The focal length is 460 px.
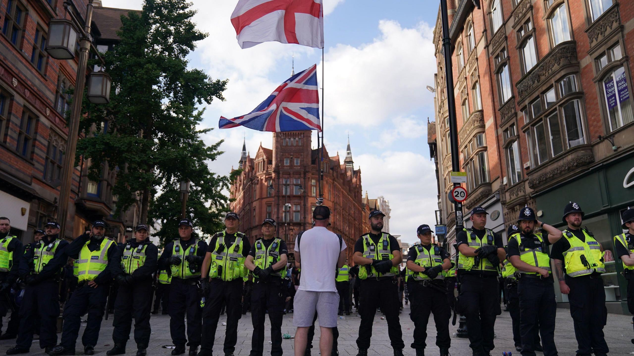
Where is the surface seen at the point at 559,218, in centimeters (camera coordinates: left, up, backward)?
(-925, -154, -1739)

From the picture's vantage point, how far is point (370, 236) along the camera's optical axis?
7.13 m

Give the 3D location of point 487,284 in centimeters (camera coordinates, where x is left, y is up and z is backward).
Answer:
(-244, -153, -653)

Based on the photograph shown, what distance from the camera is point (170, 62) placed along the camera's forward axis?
21109 millimetres

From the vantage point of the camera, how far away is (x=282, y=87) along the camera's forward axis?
39.5 feet

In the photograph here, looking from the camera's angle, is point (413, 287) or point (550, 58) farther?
point (550, 58)

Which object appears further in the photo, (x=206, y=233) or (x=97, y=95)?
(x=206, y=233)

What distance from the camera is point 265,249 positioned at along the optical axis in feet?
23.0

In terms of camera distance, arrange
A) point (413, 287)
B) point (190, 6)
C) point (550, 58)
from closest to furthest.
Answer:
point (413, 287) → point (550, 58) → point (190, 6)

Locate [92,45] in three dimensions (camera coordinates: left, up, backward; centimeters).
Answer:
(777, 458, -1578)

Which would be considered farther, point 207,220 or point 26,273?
point 207,220

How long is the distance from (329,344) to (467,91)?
27.4 m

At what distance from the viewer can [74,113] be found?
10414mm

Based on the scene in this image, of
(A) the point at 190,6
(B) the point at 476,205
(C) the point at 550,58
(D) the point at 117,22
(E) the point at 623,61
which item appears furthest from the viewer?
(D) the point at 117,22

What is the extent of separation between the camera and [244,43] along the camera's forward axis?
11.6 metres

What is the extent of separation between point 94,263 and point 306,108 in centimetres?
656

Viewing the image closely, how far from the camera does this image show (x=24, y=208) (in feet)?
58.5

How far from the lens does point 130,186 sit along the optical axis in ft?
66.4

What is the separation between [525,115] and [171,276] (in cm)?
1816

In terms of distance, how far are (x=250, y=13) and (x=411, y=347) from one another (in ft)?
29.6

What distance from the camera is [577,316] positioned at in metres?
6.23

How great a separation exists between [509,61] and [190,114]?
15.6 m

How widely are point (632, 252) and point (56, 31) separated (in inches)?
456
